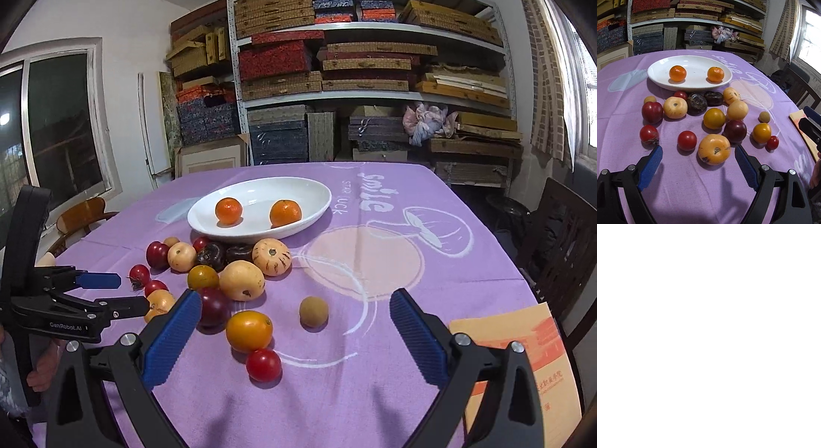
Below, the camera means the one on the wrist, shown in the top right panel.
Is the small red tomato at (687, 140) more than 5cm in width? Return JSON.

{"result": false}

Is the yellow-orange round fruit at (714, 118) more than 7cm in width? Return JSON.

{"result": false}

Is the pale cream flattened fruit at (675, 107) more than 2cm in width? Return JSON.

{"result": true}

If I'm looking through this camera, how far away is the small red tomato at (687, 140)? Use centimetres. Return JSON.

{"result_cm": 14.5}

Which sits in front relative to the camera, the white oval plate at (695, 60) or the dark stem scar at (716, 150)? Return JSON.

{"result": "dark stem scar"}

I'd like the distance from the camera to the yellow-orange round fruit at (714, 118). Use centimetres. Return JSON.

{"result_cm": 17.3}

